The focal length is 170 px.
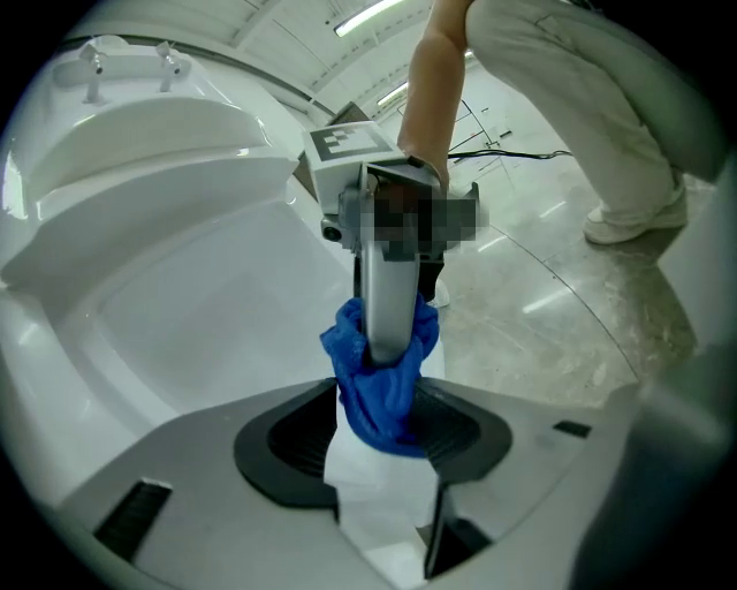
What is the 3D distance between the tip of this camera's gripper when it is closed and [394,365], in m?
0.023

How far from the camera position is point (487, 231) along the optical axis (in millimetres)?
500

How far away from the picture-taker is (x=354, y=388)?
0.085 metres

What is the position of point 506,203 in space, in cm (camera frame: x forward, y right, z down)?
(53.7, 53.9, -36.1)

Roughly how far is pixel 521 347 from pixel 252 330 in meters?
0.434

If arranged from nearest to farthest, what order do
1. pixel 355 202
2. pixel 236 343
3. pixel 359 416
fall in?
pixel 359 416 → pixel 355 202 → pixel 236 343

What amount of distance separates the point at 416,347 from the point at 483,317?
0.286m

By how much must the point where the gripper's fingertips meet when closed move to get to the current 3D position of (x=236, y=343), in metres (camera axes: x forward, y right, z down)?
(0.129, -0.226, 0.028)

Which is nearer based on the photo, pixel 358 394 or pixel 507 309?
pixel 358 394

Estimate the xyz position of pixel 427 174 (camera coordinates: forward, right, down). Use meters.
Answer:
(0.101, 0.039, -0.081)

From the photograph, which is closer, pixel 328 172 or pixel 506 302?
pixel 328 172

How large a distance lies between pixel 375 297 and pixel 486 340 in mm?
276

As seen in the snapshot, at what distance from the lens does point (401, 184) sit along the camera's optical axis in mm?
98

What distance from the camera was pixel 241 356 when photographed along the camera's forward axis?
0.237m

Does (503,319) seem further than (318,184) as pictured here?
Yes

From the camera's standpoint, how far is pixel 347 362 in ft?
0.290

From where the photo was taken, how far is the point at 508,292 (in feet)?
0.968

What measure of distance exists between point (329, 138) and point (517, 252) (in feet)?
1.498

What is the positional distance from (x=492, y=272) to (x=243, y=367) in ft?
1.769

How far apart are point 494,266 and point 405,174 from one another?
0.395 m

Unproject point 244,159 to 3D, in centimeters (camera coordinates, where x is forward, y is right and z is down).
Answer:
(11.3, -11.3, -12.2)

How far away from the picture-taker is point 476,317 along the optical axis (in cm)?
31.4

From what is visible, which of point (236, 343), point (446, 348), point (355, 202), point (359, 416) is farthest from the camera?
point (446, 348)

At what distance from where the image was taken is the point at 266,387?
9.49 inches

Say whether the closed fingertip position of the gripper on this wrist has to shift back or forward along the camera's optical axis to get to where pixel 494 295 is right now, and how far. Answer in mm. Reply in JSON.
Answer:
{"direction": "forward", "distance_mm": 206}

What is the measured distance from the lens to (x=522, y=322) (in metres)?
0.235

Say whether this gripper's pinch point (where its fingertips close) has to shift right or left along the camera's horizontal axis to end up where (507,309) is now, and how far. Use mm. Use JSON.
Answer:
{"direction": "right", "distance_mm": 247}
